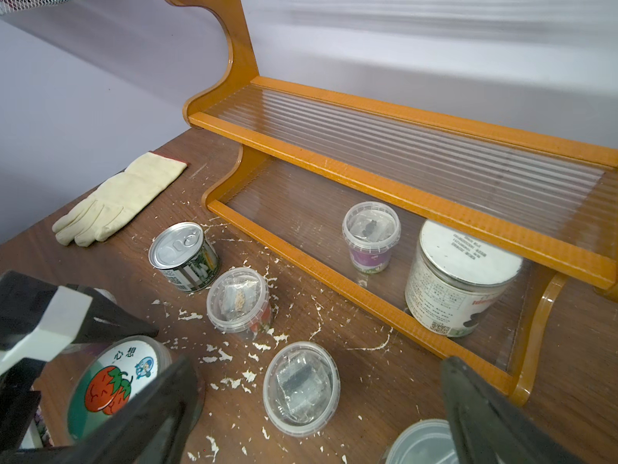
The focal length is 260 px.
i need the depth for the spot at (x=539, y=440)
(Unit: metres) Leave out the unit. 0.060
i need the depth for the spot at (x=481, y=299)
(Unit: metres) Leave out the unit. 0.224
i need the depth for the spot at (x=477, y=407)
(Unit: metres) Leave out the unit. 0.075
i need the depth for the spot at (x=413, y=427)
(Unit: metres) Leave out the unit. 0.163
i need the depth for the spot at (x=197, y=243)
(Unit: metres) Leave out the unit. 0.363
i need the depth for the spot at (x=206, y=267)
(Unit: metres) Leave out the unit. 0.375
